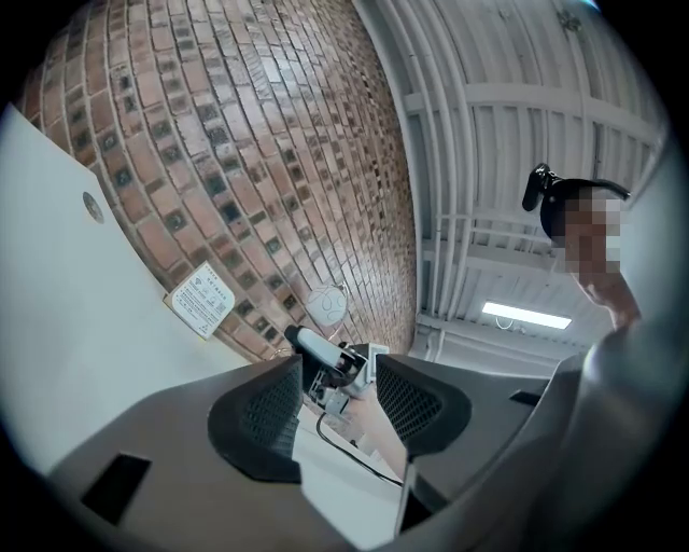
[request] ok so the surface at (266, 272) and the surface at (202, 243), which one is further away from the camera in this shot
[reply] The surface at (266, 272) is further.
[request] ok so the surface at (233, 295) and the surface at (488, 235), which one is further away from the camera in this shot
[reply] The surface at (488, 235) is further.
[request] ok so the surface at (325, 181) and the surface at (476, 193), which one is further away from the camera in this shot
[reply] The surface at (476, 193) is further.
[request] Give me the depth of the surface at (223, 261).
[reply] It's roughly 0.361 metres from the lens.
[request] how far away is the surface at (488, 235) from the surface at (202, 243)
[reply] It comes to 2.470 metres.
[request] Quick check: how far is the surface at (233, 295) from the surface at (325, 181)?
[reply] About 0.498 metres apart.
